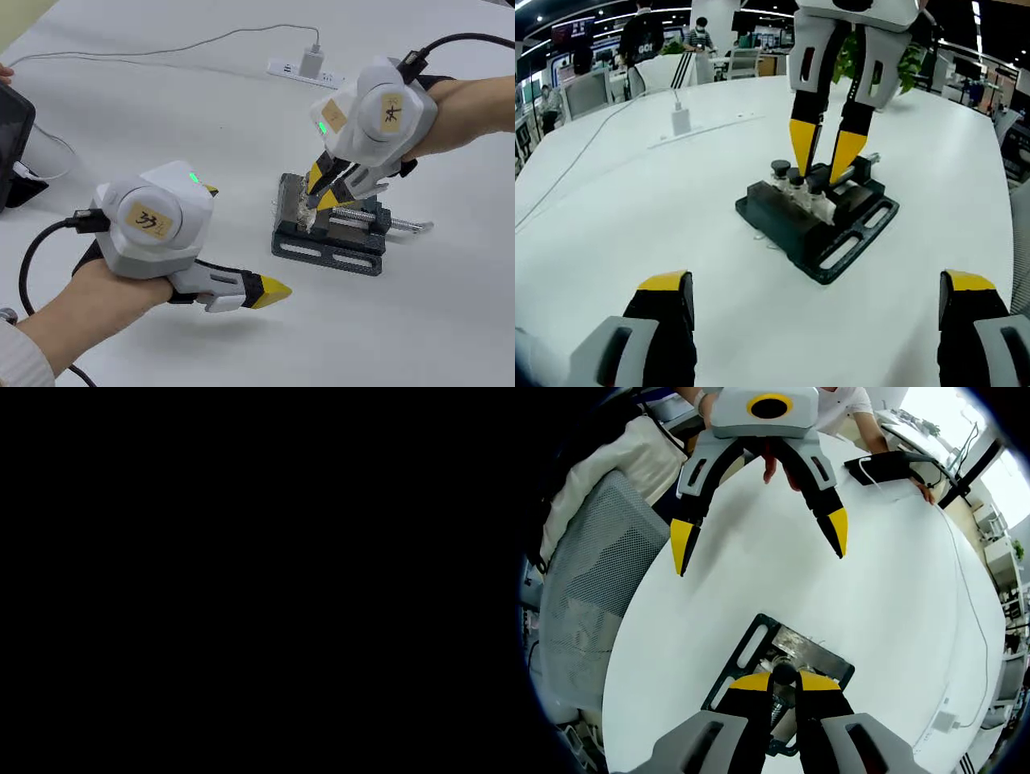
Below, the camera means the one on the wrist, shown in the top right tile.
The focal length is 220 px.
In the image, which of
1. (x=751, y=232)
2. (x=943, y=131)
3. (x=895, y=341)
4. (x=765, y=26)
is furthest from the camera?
(x=765, y=26)

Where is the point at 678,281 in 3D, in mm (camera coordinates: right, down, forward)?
(-47, 42, 97)

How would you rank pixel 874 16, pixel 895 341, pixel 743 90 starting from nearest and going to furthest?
pixel 874 16, pixel 895 341, pixel 743 90

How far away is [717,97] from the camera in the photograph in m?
0.710

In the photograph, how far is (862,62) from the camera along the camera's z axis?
0.126 metres

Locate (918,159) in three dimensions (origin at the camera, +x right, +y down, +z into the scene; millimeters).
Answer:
(277, -63, 361)

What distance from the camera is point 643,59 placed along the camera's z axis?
1.600 meters

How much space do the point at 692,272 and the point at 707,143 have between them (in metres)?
0.274

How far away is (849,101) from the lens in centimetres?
14.0

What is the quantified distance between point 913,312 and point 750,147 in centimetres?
34.1

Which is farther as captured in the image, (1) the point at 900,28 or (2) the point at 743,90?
(2) the point at 743,90

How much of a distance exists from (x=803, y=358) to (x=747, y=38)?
454.0cm

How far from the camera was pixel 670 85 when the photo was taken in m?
0.914

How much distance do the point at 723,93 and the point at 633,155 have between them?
522 millimetres

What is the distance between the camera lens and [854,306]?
154 mm

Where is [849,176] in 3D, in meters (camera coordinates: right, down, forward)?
(0.091, -0.020, 0.252)

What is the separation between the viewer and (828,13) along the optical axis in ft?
0.350

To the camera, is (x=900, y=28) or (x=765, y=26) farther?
(x=765, y=26)

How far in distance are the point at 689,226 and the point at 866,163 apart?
0.217m

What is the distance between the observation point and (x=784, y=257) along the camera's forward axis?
0.199 meters

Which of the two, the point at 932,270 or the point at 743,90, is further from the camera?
the point at 743,90

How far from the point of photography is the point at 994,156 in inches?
16.30

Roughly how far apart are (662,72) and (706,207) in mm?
976
